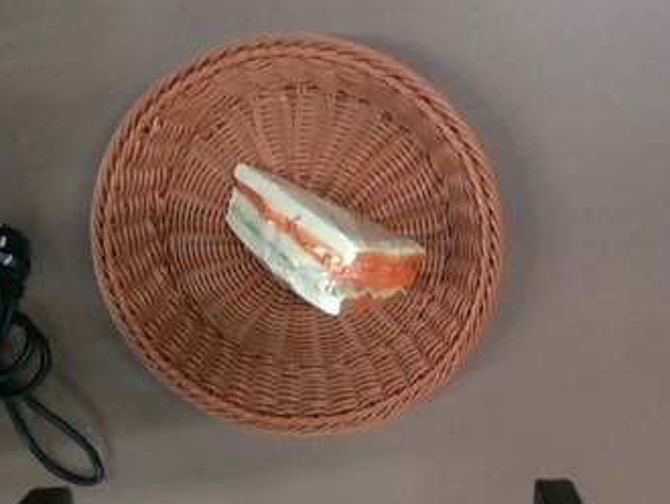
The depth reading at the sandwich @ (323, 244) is 19.6 inches.
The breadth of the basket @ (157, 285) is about 11.5 inches.
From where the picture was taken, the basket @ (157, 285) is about 23.4 inches away.
